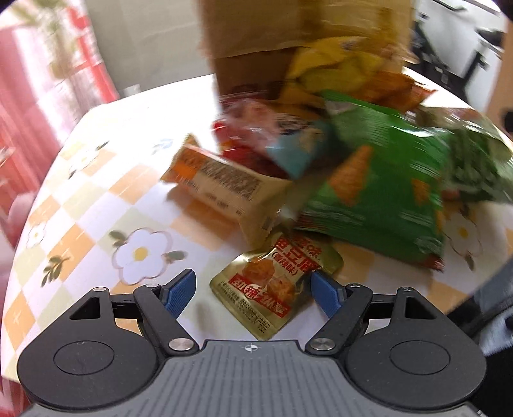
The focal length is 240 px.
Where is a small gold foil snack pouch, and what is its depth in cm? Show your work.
Pixel: (260, 287)
Opposite edges: (253, 250), (304, 303)
Span in pixels = sqrt((304 - 253)^2 + (303 - 250)^2) = 74 px
True span: about 5.2 cm
Depth = focal length * true span / span in pixels = 240 * 5.2 / 74 = 16.9 cm
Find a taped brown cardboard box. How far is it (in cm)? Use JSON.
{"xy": [252, 39], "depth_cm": 21.2}
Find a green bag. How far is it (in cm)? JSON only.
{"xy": [380, 201], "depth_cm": 14.6}
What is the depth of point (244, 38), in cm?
20.9
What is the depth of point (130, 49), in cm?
98.4
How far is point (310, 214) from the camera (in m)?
0.17
